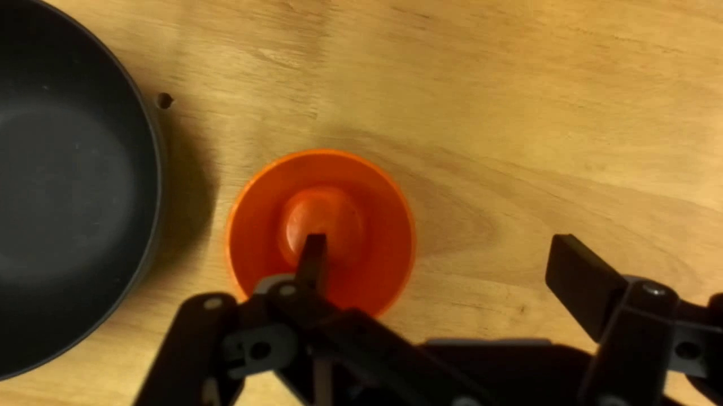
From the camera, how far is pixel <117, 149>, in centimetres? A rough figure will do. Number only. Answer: 24
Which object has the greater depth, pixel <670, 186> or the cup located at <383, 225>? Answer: pixel <670, 186>
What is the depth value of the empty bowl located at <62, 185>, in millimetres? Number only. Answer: 237
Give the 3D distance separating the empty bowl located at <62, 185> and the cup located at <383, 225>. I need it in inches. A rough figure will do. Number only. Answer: 7
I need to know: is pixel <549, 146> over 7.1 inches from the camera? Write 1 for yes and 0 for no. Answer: 1
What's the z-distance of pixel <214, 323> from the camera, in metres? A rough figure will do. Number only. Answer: 0.10
